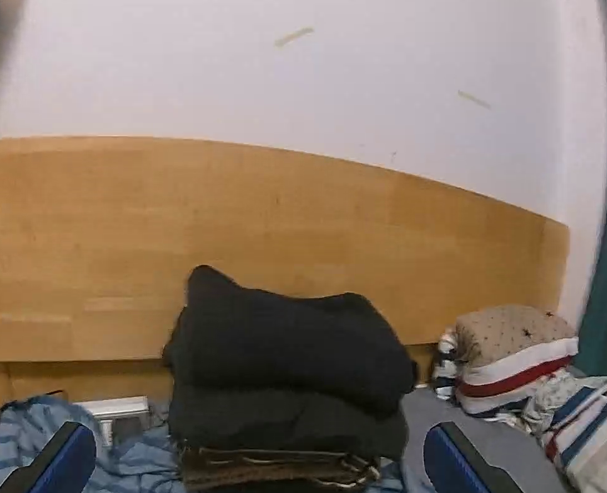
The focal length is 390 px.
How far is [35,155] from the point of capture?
0.42 m

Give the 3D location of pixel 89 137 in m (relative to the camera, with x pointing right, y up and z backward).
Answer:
(-0.286, 0.160, -0.458)

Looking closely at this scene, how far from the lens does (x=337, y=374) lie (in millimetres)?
403

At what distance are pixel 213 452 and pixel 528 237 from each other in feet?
2.97

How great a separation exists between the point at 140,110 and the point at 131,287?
276mm

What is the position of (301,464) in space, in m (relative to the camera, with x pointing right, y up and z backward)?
(0.002, -0.249, -0.396)

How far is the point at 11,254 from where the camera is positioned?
425mm

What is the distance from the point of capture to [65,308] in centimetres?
47.0

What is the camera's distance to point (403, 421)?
428 millimetres

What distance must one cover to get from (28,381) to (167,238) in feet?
1.08

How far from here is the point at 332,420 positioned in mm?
385

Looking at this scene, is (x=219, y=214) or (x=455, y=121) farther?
(x=455, y=121)

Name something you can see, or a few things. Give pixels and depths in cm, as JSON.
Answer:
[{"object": "wooden headboard", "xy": [200, 233], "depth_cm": 53.5}]

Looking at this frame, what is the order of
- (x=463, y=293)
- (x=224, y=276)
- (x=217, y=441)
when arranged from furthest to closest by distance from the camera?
1. (x=463, y=293)
2. (x=224, y=276)
3. (x=217, y=441)

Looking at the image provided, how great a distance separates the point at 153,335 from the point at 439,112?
72.9 cm

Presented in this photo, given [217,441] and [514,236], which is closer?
[217,441]

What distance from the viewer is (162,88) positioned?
549 mm

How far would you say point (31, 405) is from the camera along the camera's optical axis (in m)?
0.43
